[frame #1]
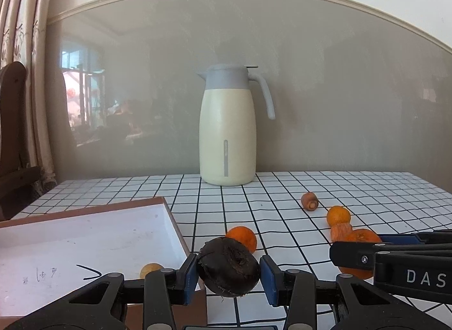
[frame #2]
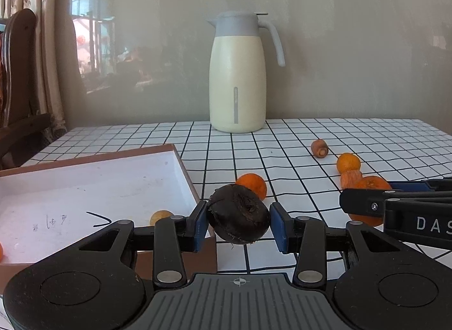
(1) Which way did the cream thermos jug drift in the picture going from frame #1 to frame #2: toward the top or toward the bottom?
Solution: Toward the top.
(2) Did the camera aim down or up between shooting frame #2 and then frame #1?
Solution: Up.
